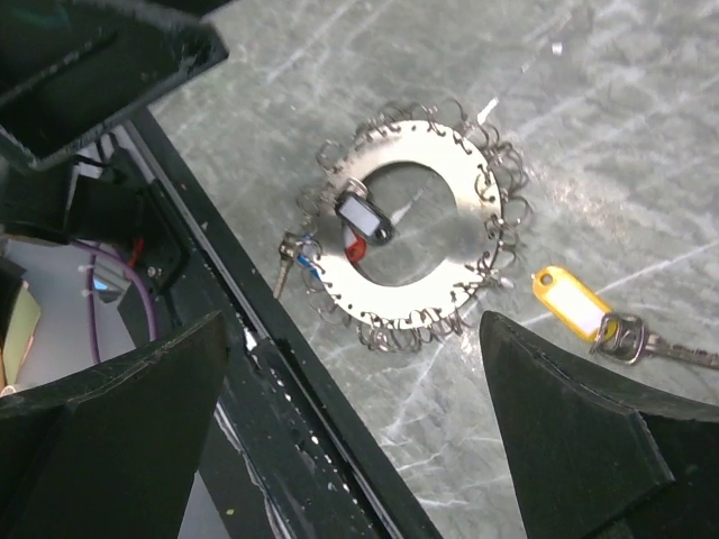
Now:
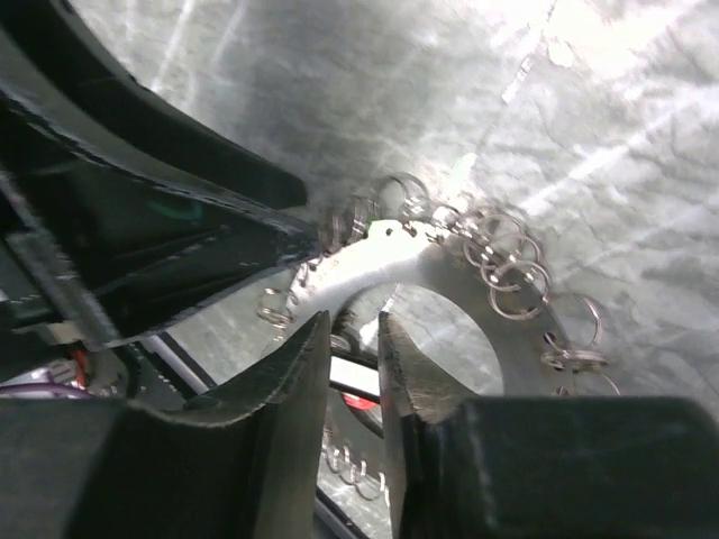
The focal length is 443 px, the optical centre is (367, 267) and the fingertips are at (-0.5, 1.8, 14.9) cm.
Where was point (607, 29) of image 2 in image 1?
[582, 38]
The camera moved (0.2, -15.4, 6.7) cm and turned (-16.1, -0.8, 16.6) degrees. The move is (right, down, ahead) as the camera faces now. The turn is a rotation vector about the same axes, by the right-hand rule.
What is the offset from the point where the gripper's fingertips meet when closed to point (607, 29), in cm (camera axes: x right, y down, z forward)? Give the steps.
In image 1: (582, 38)
Lens distortion: small
With the camera's turn undone = (582, 38) rotated by (16.1, 0.8, -16.6) degrees = (530, -227)
Shift in y = -227 - 29 = -256 px
Pixels from centre = -227 - 267 = -494 px
Depth = (focal length * move down - pixels from centre * move ahead) / shift = (443 * (-15.4) - (-494) * 6.7) / (-256) = (-6822.2 - (-3309.8)) / (-256) = -3512.4 / (-256) = 13.7 cm
Right of the camera: about 7.5 cm
Down from the camera: about -7.5 cm
Offset = (right, down, depth) - fingertips = (7.5, -7.5, 13.7) - (-0.5, 1.8, 14.9) = (8.0, -9.3, -1.2) cm
Between the fingers? no
